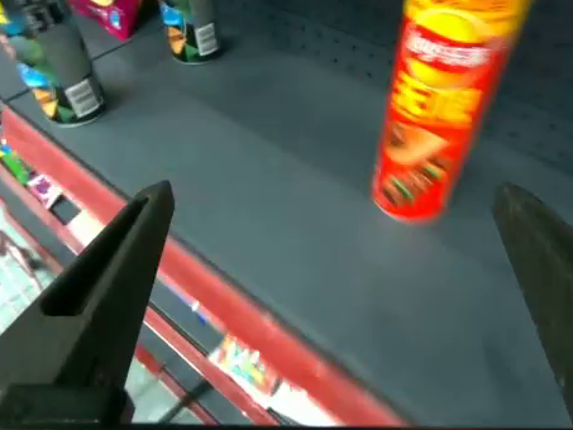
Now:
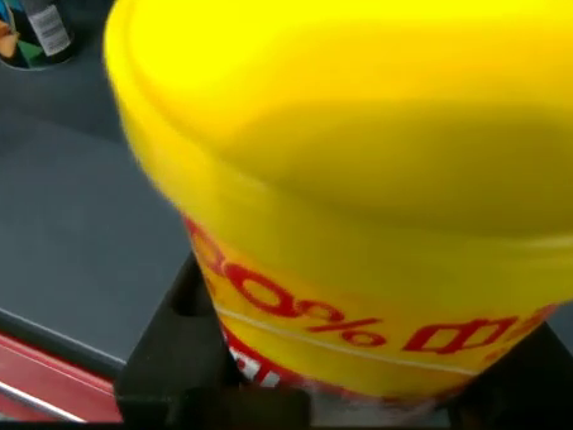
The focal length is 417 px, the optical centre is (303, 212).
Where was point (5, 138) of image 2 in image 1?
[163, 103]
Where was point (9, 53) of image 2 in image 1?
[178, 51]
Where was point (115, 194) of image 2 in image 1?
[217, 148]
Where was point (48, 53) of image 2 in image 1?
[201, 54]
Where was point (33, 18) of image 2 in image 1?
[198, 30]
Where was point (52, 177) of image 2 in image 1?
[183, 131]
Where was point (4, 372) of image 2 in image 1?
hidden
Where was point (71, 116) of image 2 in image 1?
[204, 96]
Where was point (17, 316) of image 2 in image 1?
hidden
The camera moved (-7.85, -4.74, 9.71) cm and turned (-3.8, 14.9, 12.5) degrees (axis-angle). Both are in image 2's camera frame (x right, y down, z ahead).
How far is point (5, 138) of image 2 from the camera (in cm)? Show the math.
Same point in image 1: (163, 103)
Lens distortion: small
Without the rotation = (163, 103) rotated by (3.8, -14.9, -12.5) degrees = (-5, 106)
Shift in y = 106 - 138 = -32 px
Pixels from centre = 106 - 212 = -106 px
Depth = (focal length * move down - pixels from centre * move ahead) / shift = (417 * (-4.74) - (-106) * 9.71) / (-32) = (-1976.58 - (-1029.26)) / (-32) = -947.32 / (-32) = 29.6 cm
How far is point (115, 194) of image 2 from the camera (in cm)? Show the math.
Same point in image 1: (217, 148)
Lens distortion: small
Without the rotation = (217, 148) rotated by (3.8, -14.9, -12.5) degrees = (77, 147)
Shift in y = 147 - 194 = -47 px
Pixels from centre = 147 - 212 = -65 px
Depth = (focal length * move down - pixels from centre * move ahead) / shift = (417 * (-4.74) - (-65) * 9.71) / (-47) = (-1976.58 - (-631.15)) / (-47) = -1345.43 / (-47) = 28.6 cm
